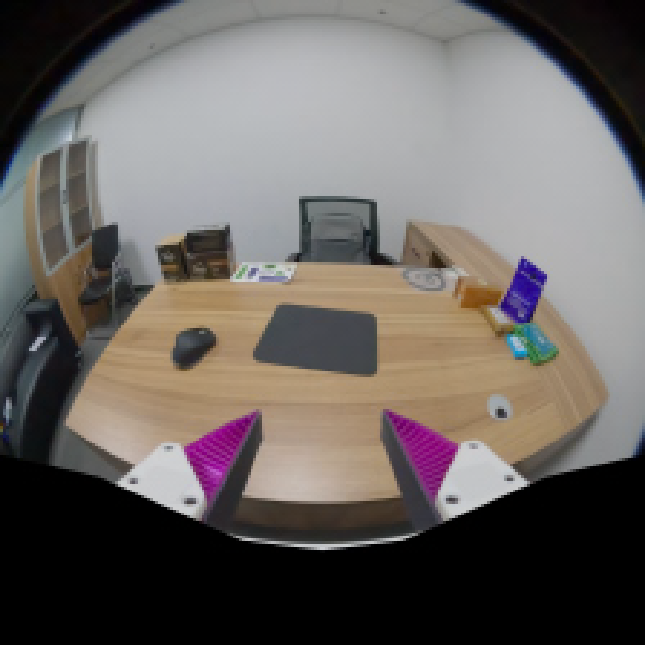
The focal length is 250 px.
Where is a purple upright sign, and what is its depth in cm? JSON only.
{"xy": [522, 289], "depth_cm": 60.8}
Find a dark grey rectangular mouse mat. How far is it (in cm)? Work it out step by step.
Position in the image: (318, 338)
Edge pixels: (262, 332), (376, 345)
Size in pixels = √((376 - 262)² + (345 - 332)²) = 115 px
Actual size ≈ 25.8 cm
Distance = focal length · actual size / size in pixels = 250 · 25.8 / 115 = 56.1 cm
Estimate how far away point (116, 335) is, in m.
0.524
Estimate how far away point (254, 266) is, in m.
0.844
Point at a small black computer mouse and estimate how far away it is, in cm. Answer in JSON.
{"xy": [194, 346], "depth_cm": 46.9}
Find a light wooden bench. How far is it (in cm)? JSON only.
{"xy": [174, 410], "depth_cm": 38.2}
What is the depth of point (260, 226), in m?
1.832
